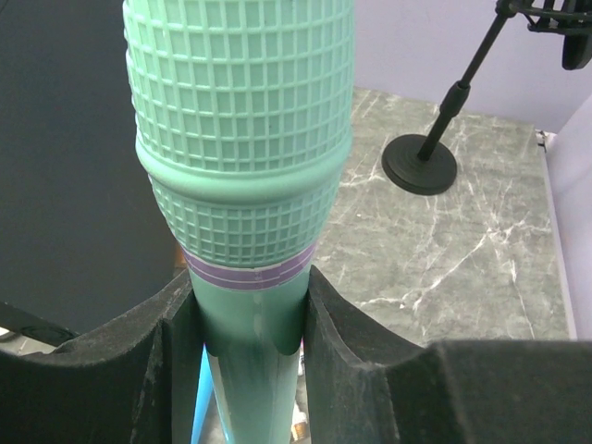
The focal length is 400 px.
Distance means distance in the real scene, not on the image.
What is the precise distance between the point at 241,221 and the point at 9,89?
0.972ft

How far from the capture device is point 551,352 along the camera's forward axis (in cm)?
3.4

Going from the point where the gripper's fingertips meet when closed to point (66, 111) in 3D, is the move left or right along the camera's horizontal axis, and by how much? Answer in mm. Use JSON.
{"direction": "left", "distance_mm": 181}

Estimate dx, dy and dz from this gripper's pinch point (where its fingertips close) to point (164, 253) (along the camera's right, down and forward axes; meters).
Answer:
(-0.139, 0.019, 0.311)

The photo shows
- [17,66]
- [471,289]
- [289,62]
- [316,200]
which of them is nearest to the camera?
[289,62]

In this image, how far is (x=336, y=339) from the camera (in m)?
0.079

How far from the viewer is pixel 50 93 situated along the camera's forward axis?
312mm

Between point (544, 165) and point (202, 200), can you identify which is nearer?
point (202, 200)

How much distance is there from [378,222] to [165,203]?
490 mm

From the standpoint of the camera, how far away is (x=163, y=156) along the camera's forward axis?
7.4cm

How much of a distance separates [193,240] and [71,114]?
1.037 feet

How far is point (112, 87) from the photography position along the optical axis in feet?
1.277

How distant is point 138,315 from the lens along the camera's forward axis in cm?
9.2

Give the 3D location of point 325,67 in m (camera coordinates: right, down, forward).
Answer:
(0.005, -0.026, 0.068)

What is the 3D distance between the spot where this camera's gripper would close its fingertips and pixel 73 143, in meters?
0.270

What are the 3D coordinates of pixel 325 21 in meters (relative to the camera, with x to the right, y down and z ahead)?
(0.005, -0.032, 0.064)

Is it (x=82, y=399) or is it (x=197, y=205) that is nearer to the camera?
(x=82, y=399)

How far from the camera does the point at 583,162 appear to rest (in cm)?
61.6

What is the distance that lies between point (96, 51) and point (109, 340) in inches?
15.12

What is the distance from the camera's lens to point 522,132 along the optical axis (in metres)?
0.685

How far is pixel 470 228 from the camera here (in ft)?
1.851

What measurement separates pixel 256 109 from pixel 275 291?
0.166 feet

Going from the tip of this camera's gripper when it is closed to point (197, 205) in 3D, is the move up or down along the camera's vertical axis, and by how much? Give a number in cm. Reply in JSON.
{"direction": "up", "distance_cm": 2.1}

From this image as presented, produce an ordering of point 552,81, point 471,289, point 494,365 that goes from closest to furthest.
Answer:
point 494,365
point 471,289
point 552,81

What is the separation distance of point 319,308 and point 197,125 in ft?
0.174

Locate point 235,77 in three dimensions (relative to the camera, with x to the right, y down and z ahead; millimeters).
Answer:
(-10, -23, 63)

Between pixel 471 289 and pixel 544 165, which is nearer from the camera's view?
pixel 471 289
